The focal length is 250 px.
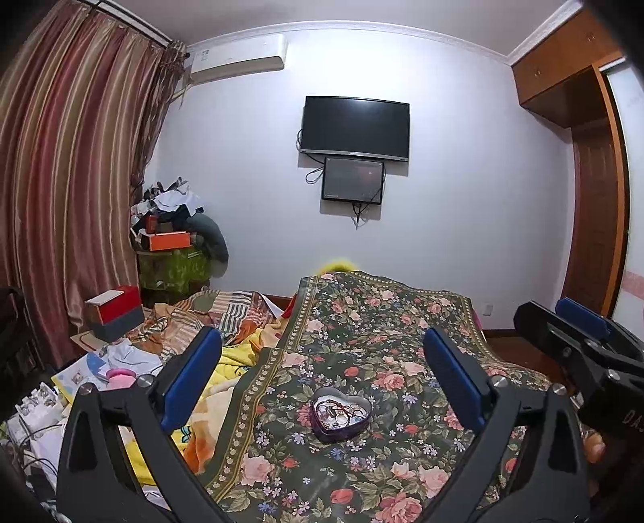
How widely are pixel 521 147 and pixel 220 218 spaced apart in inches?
101.08

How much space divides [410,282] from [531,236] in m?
1.191

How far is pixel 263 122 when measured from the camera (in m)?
1.618

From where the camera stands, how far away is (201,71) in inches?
57.68

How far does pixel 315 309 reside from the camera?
2.682 feet

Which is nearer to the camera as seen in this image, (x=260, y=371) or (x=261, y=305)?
(x=260, y=371)

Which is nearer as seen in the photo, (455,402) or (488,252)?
(455,402)

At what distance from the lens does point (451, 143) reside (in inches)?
58.98

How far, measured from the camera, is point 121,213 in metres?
1.322

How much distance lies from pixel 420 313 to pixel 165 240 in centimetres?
149.4

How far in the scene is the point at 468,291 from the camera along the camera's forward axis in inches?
66.53

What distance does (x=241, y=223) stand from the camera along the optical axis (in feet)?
5.821

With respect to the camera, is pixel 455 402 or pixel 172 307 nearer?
pixel 455 402

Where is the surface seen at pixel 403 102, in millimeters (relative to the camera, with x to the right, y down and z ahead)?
(568, -1100, 1416)

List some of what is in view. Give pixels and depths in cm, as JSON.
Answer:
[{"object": "striped patchwork quilt", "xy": [226, 310], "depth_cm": 112.8}, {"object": "orange box", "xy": [169, 240], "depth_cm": 136.6}, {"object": "yellow blanket", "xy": [234, 362], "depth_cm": 54.1}, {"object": "smaller screen", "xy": [352, 179], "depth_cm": 156.2}, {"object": "dark floral cloth", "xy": [362, 322], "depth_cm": 83.7}]

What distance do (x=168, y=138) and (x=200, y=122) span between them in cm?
36.8

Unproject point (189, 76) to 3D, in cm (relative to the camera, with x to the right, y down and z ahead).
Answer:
(-119.0, -163.5, 150.4)

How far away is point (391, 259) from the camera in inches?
67.45
